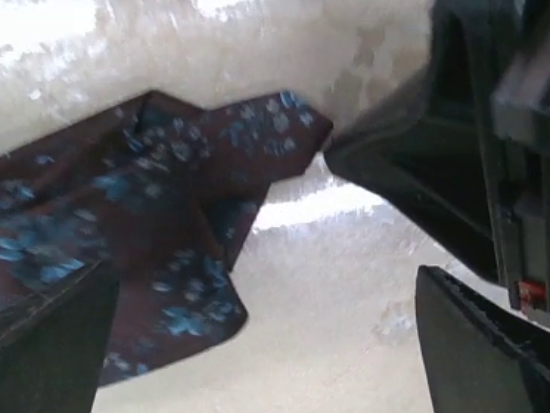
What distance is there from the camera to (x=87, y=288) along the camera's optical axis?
0.128 meters

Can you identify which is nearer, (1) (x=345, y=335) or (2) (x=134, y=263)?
(2) (x=134, y=263)

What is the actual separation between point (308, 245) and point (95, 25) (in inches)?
4.75

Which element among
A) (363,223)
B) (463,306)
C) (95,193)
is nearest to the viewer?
(463,306)

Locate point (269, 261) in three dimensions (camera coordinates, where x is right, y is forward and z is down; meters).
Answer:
(-0.002, 0.245, 0.023)

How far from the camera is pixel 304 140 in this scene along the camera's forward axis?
0.217 metres

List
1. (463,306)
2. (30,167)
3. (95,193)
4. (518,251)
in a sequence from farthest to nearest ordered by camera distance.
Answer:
(30,167) > (95,193) > (518,251) > (463,306)

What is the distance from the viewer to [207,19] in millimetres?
215

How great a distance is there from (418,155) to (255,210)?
0.082m

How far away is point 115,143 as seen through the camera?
0.674 ft

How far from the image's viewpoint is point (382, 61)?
0.744 ft

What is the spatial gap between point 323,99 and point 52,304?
0.145 meters

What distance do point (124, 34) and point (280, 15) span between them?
5.9cm

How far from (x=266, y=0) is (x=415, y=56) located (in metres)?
0.064

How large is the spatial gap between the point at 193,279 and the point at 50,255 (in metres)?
0.043

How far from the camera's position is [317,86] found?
0.227 meters

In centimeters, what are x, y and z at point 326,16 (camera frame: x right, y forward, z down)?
(2.0, 22.0, -7.4)

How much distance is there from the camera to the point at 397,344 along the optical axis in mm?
263

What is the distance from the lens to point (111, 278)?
5.77 inches

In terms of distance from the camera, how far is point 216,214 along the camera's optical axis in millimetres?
223

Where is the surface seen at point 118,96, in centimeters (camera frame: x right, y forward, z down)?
(-5.9, 21.9, -4.2)

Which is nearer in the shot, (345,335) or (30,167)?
(30,167)
